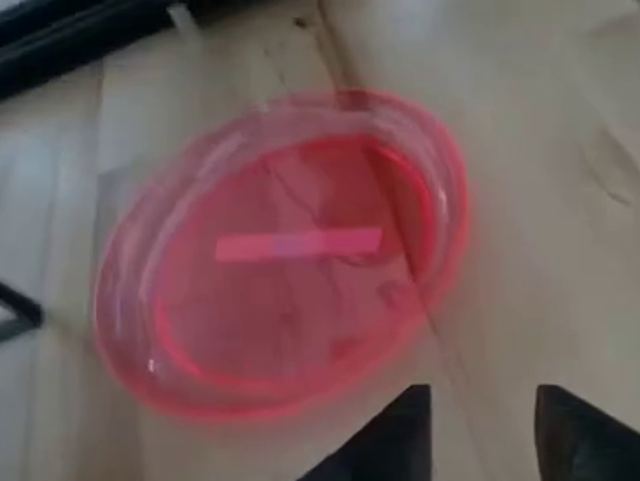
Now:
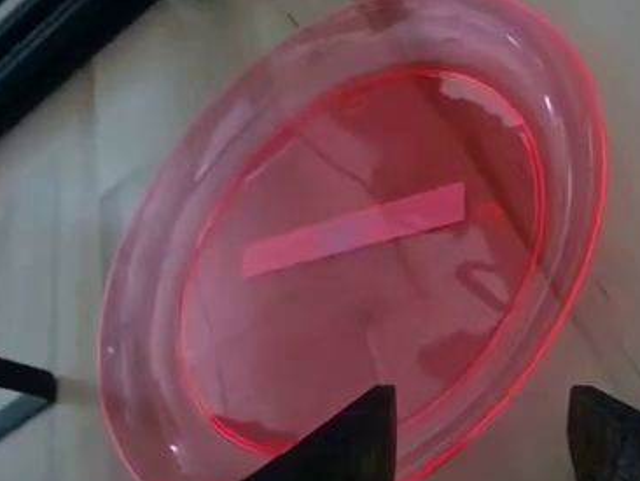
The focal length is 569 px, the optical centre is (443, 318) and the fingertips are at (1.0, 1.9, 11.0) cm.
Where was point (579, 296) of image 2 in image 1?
[440, 318]
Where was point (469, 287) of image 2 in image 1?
[369, 299]
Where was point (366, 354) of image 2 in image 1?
[293, 329]
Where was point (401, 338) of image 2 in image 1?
[319, 324]
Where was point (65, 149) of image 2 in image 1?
[66, 130]
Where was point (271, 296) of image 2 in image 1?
[232, 276]
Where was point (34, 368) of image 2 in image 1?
[26, 297]
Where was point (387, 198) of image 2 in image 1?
[327, 226]
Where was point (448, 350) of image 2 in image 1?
[347, 337]
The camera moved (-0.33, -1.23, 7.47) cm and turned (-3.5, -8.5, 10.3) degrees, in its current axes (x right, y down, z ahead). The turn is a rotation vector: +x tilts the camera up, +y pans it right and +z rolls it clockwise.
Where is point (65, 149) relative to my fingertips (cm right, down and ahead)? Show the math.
In image 1: (66, 130)
Lens distortion: small
With the camera's turn undone = (66, 130) rotated by (3.5, 8.5, -10.3) degrees = (144, 168)
Parallax in x = 144 - 65 = 79 px
Pixels from centre = 144 - 443 = -299 px
Depth = (focal length * move right - pixels from centre * move ahead) / parallax = (569 * (-0.33) - (-299) * 7.47) / 79 = (-187.77 - (-2233.53)) / 79 = 2045.76 / 79 = 25.9 cm
Right of the camera: about -17.5 cm
Down from the camera: about -7.8 cm
From the fingertips = (right, down, depth) - fingertips = (-17.5, -7.8, 25.9) - (1.0, 1.9, 11.0) = (-18.5, -9.7, 14.9) cm
If I closed now, would that point be between the fingertips? no
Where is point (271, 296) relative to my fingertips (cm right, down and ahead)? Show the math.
In image 1: (232, 276)
Lens distortion: small
With the camera's turn undone = (232, 276) rotated by (3.5, 8.5, -10.3) degrees = (316, 273)
Parallax in x = 316 - 271 = 45 px
Pixels from centre = 316 - 443 = -127 px
Depth = (focal length * move right - pixels from centre * move ahead) / parallax = (569 * (-0.33) - (-127) * 7.47) / 45 = (-187.77 - (-948.69)) / 45 = 760.92 / 45 = 16.9 cm
Right of the camera = (x - centre x) * depth / focal length = (271 - 443) * 16.9 / 569 = -5.1 cm
Down from the camera = (y - centre y) * depth / focal length = (296 - 318) * 16.9 / 569 = -0.7 cm
From the fingertips = (right, down, depth) - fingertips = (-5.1, -0.7, 16.9) - (1.0, 1.9, 11.0) = (-6.1, -2.6, 5.9) cm
If I closed now, would that point be between the fingertips? no
